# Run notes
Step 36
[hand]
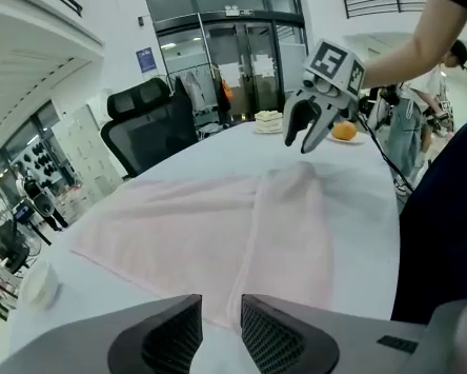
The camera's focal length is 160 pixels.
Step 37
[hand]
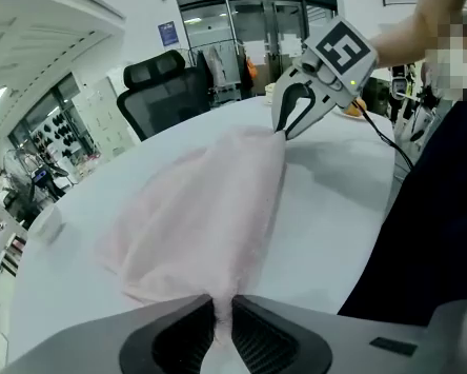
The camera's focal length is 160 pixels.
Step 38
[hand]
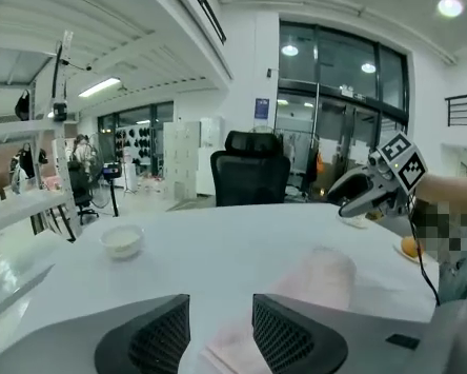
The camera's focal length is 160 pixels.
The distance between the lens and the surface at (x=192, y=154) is 360.9 cm.
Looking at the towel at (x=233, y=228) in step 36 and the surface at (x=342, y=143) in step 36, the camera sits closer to the towel at (x=233, y=228) in step 36.
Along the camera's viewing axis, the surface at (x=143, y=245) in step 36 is 23.5 cm out.
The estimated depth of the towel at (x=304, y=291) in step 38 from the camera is 24.8 cm.
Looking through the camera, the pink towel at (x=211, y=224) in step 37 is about 16.6 cm away.
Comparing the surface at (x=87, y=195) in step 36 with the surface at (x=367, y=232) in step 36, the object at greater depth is the surface at (x=87, y=195) in step 36.
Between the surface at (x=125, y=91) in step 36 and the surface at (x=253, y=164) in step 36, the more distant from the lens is the surface at (x=125, y=91) in step 36.
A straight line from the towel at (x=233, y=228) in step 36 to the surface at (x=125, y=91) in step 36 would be 101.8 cm long.
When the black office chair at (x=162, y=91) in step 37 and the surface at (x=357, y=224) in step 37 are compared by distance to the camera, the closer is the surface at (x=357, y=224) in step 37.
